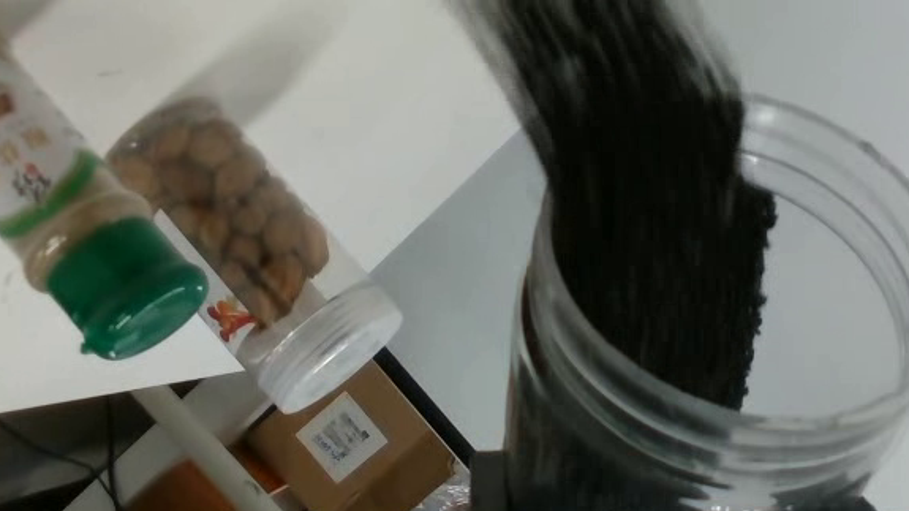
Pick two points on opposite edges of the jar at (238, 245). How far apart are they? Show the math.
Actual size ≈ 12.9 cm
Opposite edges: (134, 126), (351, 373)
Apparent size = √((351 - 134)² + (373 - 126)²) = 329 px
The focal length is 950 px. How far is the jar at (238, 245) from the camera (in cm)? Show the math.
Depth = focal length · actual size / apparent size = 950 · 12.9 / 329 = 37.2 cm
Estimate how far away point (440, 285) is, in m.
0.866
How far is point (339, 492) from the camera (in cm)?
139.3
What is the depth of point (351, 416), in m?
1.354
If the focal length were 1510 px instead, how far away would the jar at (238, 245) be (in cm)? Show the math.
Depth = focal length · actual size / apparent size = 1510 · 12.9 / 329 = 59.2 cm
